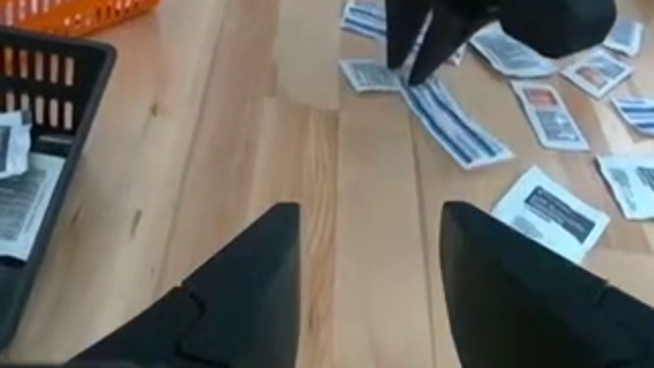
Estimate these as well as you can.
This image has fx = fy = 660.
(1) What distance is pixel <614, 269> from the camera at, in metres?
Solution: 0.352 m, roughly.
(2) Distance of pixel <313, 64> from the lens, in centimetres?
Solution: Approximately 41.6 cm.
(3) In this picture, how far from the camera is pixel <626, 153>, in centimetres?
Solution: Roughly 42.2 cm from the viewpoint.
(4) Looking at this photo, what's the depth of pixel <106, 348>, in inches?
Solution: The depth is 2.4 in.
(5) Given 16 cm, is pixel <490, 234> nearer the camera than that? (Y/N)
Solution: Y
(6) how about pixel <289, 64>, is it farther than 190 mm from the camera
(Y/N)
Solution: Y
